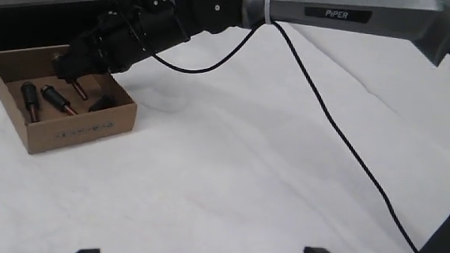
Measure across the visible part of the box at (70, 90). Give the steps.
Actual size ~ 14.9 cm
Edge pixels: (3, 105), (115, 80)
Size in pixels = sqrt((115 - 3)**2 + (105 - 80)**2) = 115 px
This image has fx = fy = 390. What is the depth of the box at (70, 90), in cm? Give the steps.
Distance from the camera = focal length * actual size / size in pixels = 390 * 14.9 / 115 = 50.5 cm
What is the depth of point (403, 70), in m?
0.73
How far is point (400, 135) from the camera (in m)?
0.74
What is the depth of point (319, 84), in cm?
77.2
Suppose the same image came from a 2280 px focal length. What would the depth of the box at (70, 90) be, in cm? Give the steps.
Distance from the camera = focal length * actual size / size in pixels = 2280 * 14.9 / 115 = 295.4 cm
